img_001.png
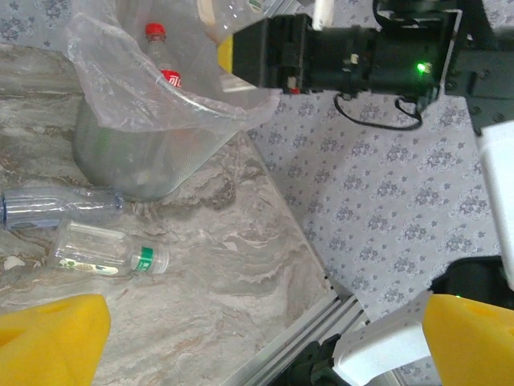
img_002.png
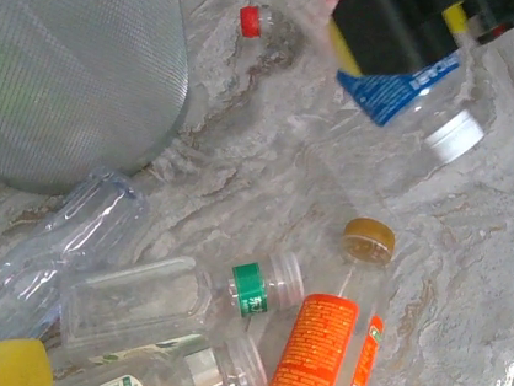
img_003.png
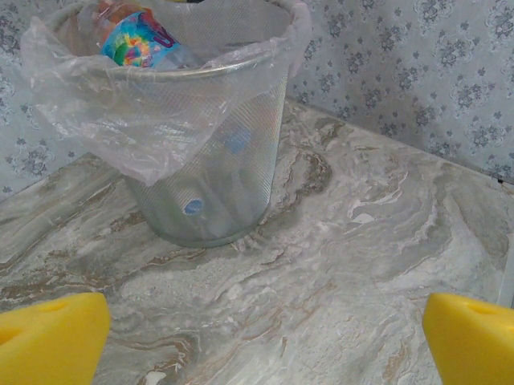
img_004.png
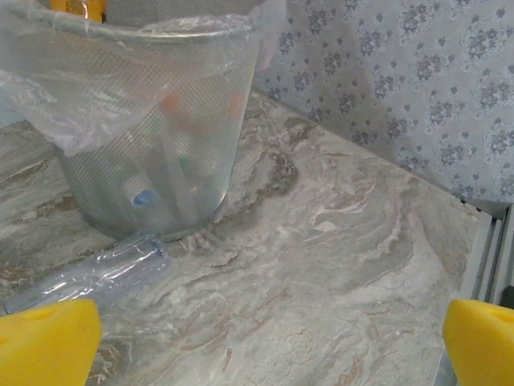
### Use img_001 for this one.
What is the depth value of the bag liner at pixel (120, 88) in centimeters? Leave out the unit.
36.8

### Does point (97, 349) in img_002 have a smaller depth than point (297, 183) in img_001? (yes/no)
Yes

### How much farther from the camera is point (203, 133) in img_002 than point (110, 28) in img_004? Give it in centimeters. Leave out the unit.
22.5

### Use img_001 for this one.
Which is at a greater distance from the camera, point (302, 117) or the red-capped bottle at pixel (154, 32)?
point (302, 117)

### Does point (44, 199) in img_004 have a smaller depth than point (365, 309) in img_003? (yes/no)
No

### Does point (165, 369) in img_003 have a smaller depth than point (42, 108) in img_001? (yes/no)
Yes

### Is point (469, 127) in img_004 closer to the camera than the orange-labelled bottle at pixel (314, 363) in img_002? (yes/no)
No

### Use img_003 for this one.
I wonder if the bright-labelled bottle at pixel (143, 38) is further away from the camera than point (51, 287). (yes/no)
No

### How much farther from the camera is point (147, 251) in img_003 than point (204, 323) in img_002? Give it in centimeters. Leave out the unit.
13.6

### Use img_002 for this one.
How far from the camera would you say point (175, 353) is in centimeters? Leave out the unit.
32.6

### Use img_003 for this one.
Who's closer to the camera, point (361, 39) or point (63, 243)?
point (63, 243)

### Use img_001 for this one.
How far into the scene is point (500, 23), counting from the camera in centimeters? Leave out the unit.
56.6

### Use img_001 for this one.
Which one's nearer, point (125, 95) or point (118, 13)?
point (125, 95)

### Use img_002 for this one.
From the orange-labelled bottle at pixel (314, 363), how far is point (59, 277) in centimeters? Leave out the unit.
19.1

